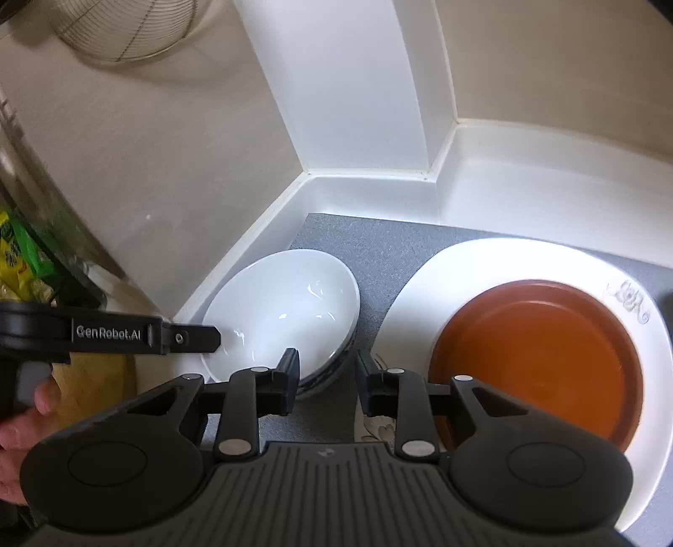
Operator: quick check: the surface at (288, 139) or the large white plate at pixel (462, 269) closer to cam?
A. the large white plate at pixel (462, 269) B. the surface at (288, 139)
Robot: A
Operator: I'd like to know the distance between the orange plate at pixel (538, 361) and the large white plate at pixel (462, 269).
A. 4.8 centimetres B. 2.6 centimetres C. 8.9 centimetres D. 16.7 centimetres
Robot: C
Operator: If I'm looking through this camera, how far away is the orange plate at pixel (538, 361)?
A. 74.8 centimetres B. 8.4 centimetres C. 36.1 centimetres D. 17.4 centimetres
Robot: D
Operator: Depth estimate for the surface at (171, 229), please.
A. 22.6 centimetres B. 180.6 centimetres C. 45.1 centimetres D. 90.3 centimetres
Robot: A
